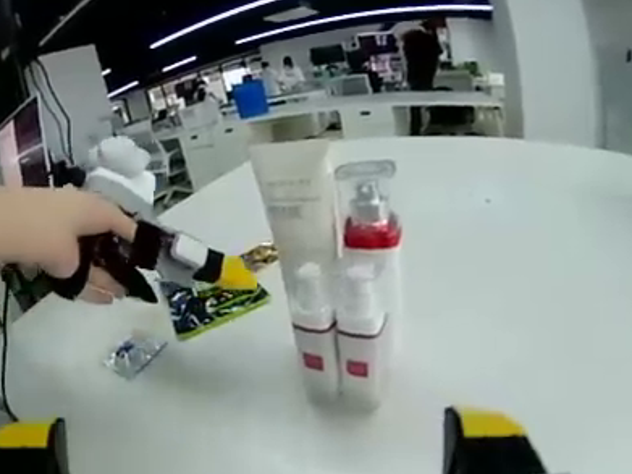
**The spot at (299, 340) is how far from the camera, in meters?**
0.218

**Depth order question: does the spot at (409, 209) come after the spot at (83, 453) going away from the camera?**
yes

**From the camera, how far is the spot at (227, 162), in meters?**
2.852

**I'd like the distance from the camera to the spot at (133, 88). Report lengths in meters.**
4.564

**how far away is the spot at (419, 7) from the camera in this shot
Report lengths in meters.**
4.471

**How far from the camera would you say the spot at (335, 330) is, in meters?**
0.207

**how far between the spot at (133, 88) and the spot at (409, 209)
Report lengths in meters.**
5.574

